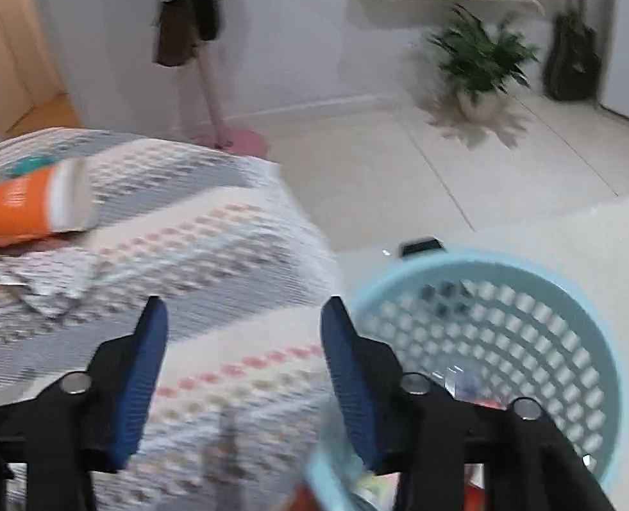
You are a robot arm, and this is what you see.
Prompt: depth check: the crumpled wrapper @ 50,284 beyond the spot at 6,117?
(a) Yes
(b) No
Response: b

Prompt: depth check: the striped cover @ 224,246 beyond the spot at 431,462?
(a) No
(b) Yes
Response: b

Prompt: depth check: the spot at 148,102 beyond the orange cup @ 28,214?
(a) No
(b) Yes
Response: b

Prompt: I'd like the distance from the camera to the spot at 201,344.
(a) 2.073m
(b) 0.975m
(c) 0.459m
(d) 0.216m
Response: d

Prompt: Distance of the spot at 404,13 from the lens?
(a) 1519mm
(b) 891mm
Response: a

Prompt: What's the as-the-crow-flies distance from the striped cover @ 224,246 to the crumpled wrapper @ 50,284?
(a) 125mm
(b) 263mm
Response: a

